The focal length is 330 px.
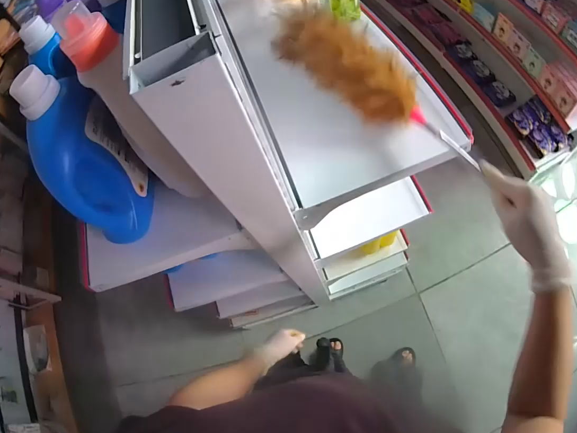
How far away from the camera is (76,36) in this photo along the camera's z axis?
0.767ft

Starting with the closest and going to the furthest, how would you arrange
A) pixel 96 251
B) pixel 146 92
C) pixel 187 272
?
pixel 146 92
pixel 96 251
pixel 187 272

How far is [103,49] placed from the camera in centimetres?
25.7

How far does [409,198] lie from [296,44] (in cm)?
42.3

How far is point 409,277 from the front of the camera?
131.1 centimetres

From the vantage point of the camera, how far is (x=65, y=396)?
1.27 m

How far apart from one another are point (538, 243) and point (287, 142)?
371mm

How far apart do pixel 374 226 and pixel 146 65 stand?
1.996 ft

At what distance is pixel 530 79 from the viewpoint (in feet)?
3.50

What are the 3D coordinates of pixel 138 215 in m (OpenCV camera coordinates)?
(-0.216, 0.000, 0.436)

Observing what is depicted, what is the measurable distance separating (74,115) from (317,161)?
33.7 cm

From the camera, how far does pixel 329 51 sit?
440 millimetres

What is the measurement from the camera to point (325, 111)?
1.606 ft

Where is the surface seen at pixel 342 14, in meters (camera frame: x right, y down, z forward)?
(0.108, -0.383, 0.530)

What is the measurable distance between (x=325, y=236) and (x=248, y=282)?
0.22m

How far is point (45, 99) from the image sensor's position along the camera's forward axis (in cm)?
27.7

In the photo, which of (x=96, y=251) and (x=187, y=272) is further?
(x=187, y=272)

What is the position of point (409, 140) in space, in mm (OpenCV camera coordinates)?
(183, -112, 457)

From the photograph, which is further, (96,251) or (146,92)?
(96,251)

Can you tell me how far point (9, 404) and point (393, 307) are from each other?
6.347 ft

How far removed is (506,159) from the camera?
1.33 meters

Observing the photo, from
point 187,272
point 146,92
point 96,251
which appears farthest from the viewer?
point 187,272
